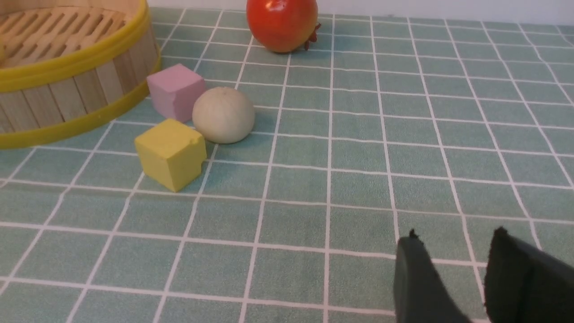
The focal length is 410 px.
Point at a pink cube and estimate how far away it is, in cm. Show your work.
Location: (176, 84)
Opposite edges: (161, 114), (184, 66)
Apparent size = √((184 - 161)² + (114 - 66)²) = 53 px
Actual size ≈ 4.8 cm
Distance from the camera = focal length × actual size / apparent size = 410 × 4.8 / 53 = 37.1 cm
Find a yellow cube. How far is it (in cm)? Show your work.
Location: (170, 145)
Opposite edges: (156, 125), (190, 182)
Apparent size = √((190 - 156)² + (182 - 125)²) = 66 px
Actual size ≈ 4.9 cm
Distance from the camera = focal length × actual size / apparent size = 410 × 4.9 / 66 = 30.4 cm
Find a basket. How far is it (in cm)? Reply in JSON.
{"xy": [78, 62], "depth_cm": 32.4}
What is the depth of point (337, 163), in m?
0.338
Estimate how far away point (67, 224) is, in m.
0.285
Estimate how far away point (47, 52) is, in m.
0.406
